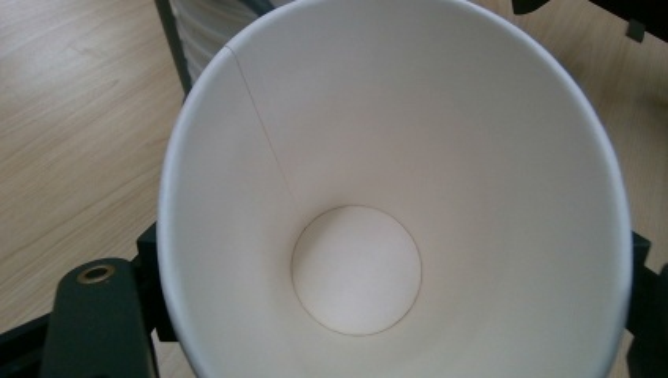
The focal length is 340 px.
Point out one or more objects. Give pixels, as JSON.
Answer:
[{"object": "paper cup", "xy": [394, 207]}]

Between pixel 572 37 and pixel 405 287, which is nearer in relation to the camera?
pixel 405 287

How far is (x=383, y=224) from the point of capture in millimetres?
150

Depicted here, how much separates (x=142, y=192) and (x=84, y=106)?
0.256 ft

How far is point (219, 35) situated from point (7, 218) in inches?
6.16

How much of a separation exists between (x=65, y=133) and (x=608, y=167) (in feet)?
0.873

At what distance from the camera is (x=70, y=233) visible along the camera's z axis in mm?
183

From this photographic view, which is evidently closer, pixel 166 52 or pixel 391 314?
pixel 391 314

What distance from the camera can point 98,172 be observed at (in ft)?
0.667

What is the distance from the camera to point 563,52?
1.231 ft

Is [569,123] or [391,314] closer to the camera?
[569,123]

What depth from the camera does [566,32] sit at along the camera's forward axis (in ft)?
1.309

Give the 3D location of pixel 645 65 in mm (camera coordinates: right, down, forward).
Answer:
(363, -145, 397)

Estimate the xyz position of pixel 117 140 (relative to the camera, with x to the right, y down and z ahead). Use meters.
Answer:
(-0.138, -0.031, 0.216)

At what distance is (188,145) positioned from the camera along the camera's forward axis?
0.221 ft

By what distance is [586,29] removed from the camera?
411 mm

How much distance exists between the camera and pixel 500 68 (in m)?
0.080

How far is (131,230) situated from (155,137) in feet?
0.214
